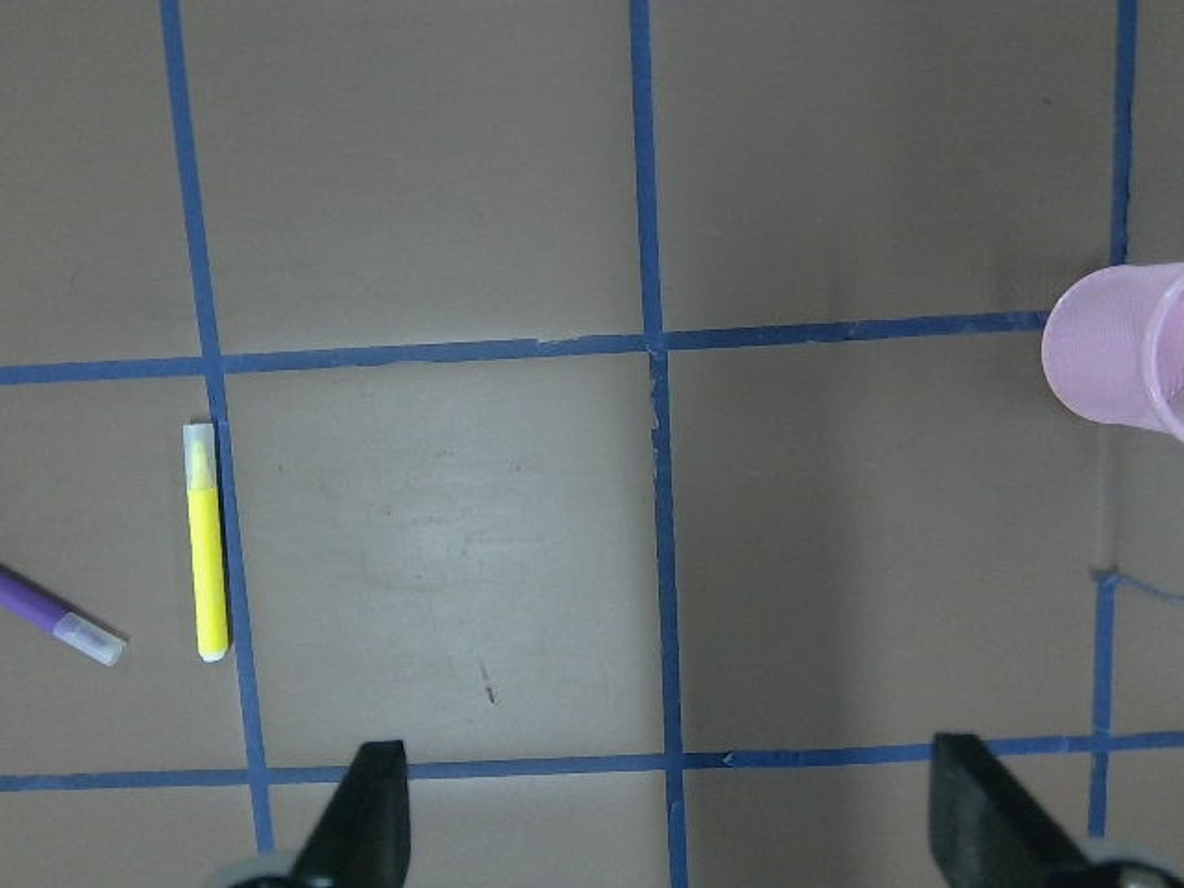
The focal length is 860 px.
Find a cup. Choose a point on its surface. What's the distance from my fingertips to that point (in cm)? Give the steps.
Where the fingertips would meet: pixel (663, 755), depth ≈ 16.0 cm
Cup: pixel (1118, 350), depth ≈ 37.9 cm
Forward = object depth − fingertip depth = 37.9 − 16.0 = 21.9 cm
Right of the fingertips ≈ 21.8 cm
Down from the fingertips ≈ -10.0 cm
Total distance = √(forward² + right² + down²) = √(21.9² + 21.8² + (-10.0)²) = 32.5 cm
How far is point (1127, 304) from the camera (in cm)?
38.1
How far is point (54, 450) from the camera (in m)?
0.473
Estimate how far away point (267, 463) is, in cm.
47.1
